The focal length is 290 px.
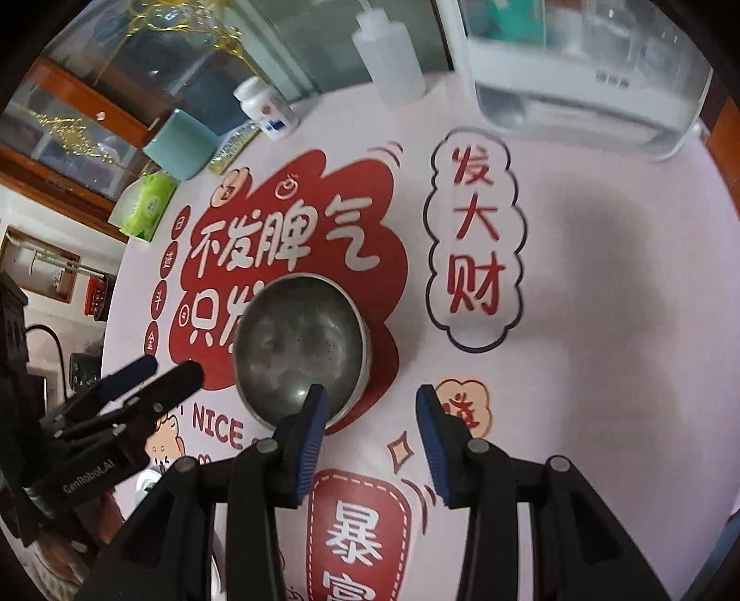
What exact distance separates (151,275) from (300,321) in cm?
39.7

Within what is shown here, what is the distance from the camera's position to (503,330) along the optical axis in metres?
0.191

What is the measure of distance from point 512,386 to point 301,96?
0.502m

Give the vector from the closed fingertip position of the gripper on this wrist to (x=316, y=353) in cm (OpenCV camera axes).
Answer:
(-4.1, -1.1, 7.4)

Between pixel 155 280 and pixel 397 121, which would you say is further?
pixel 155 280

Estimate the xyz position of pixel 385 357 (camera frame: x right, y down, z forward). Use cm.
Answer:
(1.1, 3.1, 21.8)

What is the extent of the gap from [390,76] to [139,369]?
1.267ft

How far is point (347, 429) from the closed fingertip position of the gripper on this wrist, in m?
0.104

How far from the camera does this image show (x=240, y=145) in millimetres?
359

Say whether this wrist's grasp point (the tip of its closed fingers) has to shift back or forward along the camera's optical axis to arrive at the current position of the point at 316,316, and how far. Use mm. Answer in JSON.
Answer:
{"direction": "forward", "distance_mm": 69}

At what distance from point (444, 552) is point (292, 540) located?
0.147 meters

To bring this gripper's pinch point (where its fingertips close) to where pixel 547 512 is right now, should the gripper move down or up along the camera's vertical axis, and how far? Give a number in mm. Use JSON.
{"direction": "down", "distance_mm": 17}

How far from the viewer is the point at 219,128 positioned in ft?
1.388

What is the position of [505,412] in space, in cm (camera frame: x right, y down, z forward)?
(9.6, 6.7, 17.9)

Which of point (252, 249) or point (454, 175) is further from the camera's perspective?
point (252, 249)

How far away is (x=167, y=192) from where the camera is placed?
0.413 metres

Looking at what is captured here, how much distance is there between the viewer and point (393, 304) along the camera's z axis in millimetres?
225

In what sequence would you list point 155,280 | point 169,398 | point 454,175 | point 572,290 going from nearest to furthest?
1. point 169,398
2. point 572,290
3. point 454,175
4. point 155,280

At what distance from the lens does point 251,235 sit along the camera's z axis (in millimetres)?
301

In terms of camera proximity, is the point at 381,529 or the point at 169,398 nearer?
the point at 169,398

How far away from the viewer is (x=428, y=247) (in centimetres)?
22.4

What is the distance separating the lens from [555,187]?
19.4 cm

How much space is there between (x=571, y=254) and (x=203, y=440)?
0.419m

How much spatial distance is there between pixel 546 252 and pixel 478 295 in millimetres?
69

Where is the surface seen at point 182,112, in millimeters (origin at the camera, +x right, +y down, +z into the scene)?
(-329, -361, 309)

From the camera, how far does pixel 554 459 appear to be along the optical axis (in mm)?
66

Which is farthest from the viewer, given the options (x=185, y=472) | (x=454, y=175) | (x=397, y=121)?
(x=397, y=121)
